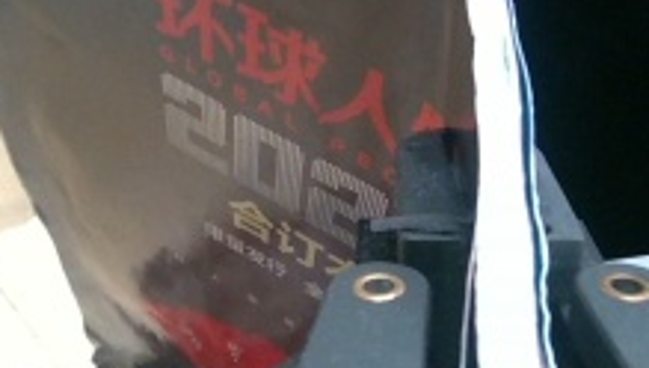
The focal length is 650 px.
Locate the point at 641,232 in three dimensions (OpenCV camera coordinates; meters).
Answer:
(0.614, 0.096, 1.190)

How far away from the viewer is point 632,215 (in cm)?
118.9

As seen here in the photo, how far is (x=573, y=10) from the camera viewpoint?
1153 millimetres

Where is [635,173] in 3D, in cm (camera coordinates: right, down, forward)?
(58.9, -1.9, 116.1)

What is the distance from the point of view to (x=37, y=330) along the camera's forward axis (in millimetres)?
379

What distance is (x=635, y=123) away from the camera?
1.135 m

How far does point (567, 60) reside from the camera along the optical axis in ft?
3.887

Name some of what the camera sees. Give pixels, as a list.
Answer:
- cover (211,90)

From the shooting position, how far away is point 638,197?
1.169 metres

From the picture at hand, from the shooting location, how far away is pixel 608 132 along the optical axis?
1.170 meters

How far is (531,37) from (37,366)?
1095 millimetres

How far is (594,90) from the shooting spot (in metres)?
1.166
